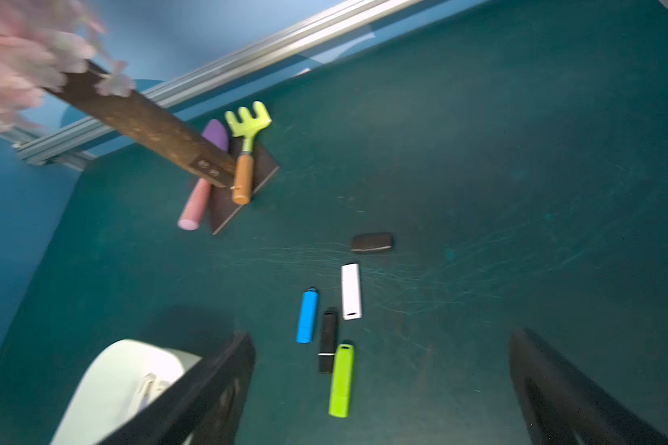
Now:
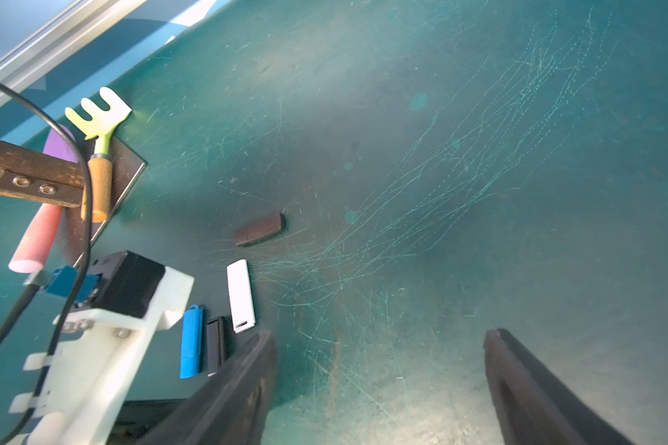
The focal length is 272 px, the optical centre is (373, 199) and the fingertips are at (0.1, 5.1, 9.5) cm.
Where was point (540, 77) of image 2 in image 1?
[630, 182]
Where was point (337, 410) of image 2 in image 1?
[422, 401]
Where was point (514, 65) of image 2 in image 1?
[607, 165]
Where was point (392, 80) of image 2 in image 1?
[496, 151]
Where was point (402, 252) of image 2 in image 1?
[490, 292]
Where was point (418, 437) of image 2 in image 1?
[489, 441]
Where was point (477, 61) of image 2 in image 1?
[574, 154]
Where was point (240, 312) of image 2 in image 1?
[350, 304]
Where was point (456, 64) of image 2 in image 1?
[555, 152]
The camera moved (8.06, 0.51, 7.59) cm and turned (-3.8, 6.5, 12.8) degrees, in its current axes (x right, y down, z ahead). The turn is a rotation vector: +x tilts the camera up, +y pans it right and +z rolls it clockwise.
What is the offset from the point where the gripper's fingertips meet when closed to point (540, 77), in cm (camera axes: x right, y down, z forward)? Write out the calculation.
In image 1: (630, 182)
Lens distortion: small, but non-square pixels can throw off triangulation
Depth by eye ≈ 23.5 cm
Right of the camera ≈ 14.5 cm
Down from the camera ≈ -9.9 cm
Offset = (right, down, depth) − fingertips = (14.5, -9.9, 23.5) − (0.1, 5.1, 9.5) = (14.4, -15.0, 14.0) cm
Between the fingers? no
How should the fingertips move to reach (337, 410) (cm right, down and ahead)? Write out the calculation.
In image 1: (422, 401)
Lens distortion: small
Without the rotation = (422, 401) rotated by (3.8, -6.5, -12.8) degrees = (428, 359)
Parallax in x = 428 − 337 = 91 px
Pixels from centre = 428 − 373 = 55 px
Depth = (focal length × move right − pixels from centre × move ahead) ÷ parallax = (272 × 8.06 − 55 × 7.59) ÷ 91 = (2192.32 − 417.45) ÷ 91 = 1774.87 ÷ 91 = 19.5 cm
Right of the camera ≈ -2.6 cm
Down from the camera ≈ 14.1 cm
Offset = (right, down, depth) − fingertips = (-2.6, 14.1, 19.5) − (0.1, 5.1, 9.5) = (-2.7, 9.0, 10.0) cm
Between the fingers? no
